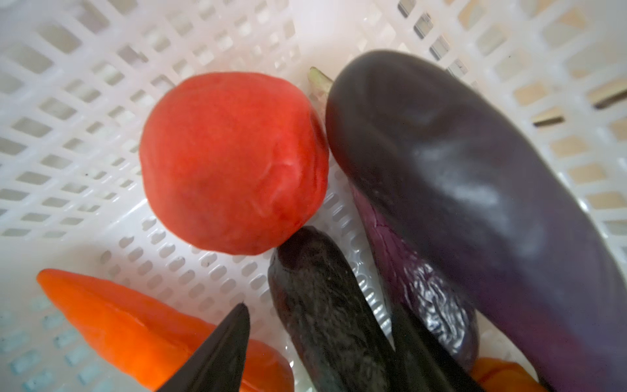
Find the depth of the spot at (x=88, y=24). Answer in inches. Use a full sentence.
From the lens, the spot at (x=88, y=24) is about 2.6 inches away.
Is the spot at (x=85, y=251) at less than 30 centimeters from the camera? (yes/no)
yes
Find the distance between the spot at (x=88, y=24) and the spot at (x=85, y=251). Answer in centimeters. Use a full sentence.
The spot at (x=88, y=24) and the spot at (x=85, y=251) are 11.6 centimeters apart.
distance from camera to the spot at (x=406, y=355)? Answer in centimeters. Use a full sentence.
The range from the camera to the spot at (x=406, y=355) is 7.9 centimeters.
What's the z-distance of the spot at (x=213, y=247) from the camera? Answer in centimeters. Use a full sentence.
The camera is separated from the spot at (x=213, y=247) by 7.7 centimeters.
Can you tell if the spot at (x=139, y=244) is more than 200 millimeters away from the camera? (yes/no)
no
